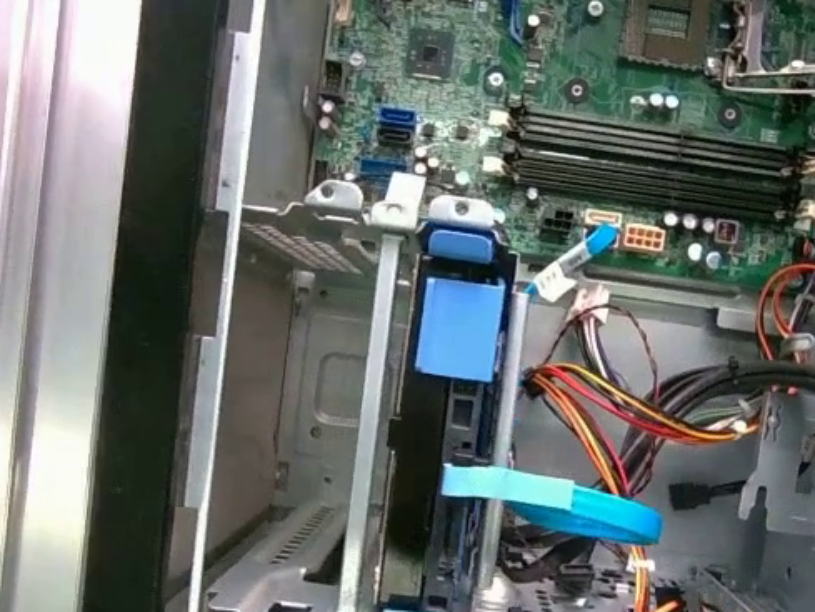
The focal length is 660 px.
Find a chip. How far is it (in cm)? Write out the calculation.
Position in the image: (432, 45)
Endpoints: (430, 29), (430, 77)
Span in the image = 77 - 29 = 48 px
Actual span ≈ 2.3 cm
Depth = focal length × actual span / span in the image = 660 × 2.3 / 48 = 31.6 cm
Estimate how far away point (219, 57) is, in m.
0.162
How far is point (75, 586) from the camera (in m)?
0.345
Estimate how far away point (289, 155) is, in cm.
28.7
